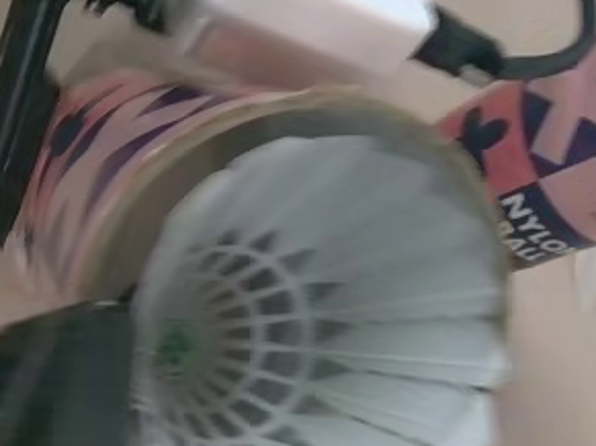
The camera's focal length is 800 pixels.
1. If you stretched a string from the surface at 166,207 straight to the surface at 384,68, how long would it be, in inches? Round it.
2 in.
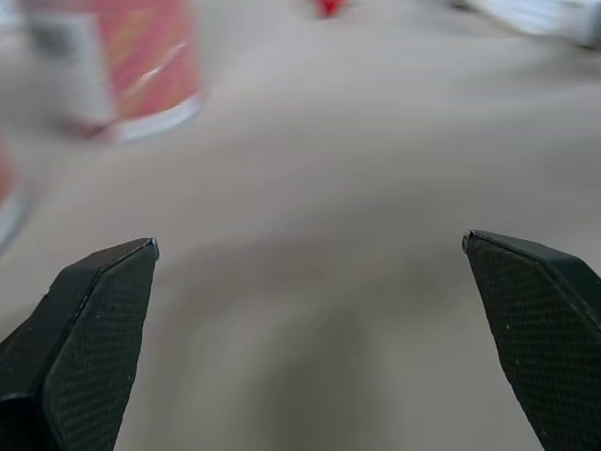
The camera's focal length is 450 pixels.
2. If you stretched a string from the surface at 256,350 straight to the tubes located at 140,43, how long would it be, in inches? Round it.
5 in.
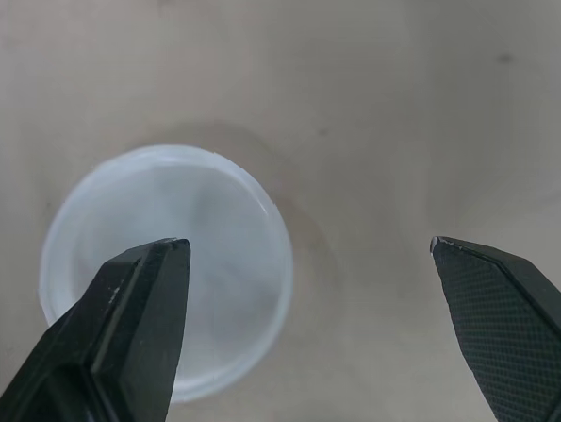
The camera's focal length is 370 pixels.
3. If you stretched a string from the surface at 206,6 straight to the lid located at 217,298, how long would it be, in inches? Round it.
4 in.
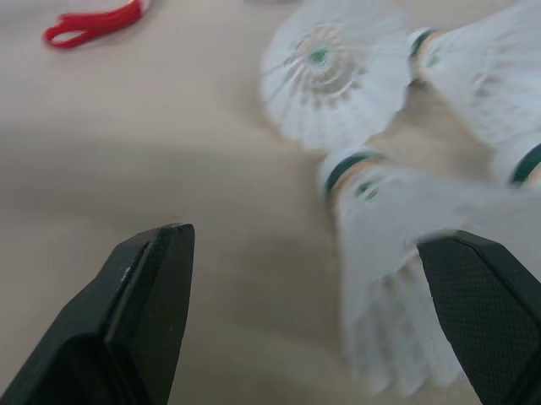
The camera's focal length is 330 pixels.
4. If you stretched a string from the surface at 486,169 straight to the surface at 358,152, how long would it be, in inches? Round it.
2 in.
